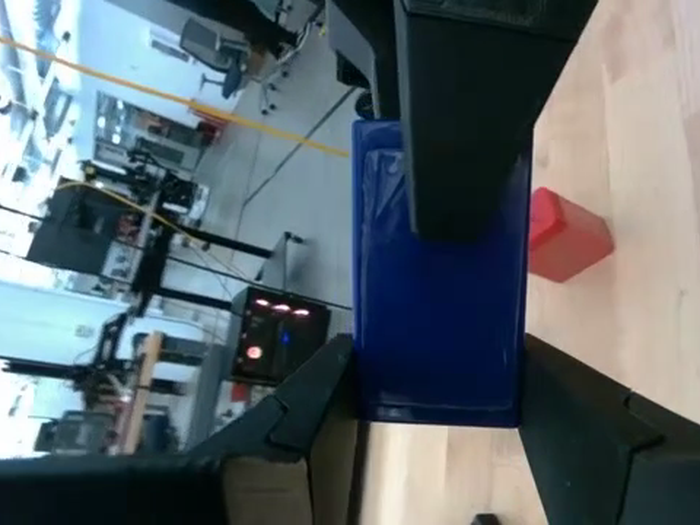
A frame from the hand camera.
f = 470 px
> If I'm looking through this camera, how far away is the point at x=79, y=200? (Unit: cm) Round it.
That's 318 centimetres.
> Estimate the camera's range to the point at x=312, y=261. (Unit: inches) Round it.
Its depth is about 126 inches.
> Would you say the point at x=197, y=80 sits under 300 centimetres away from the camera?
no
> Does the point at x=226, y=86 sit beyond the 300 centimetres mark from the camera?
yes
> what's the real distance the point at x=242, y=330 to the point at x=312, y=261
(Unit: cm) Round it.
I get 99 centimetres.
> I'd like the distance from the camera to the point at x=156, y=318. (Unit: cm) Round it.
324 centimetres, roughly.
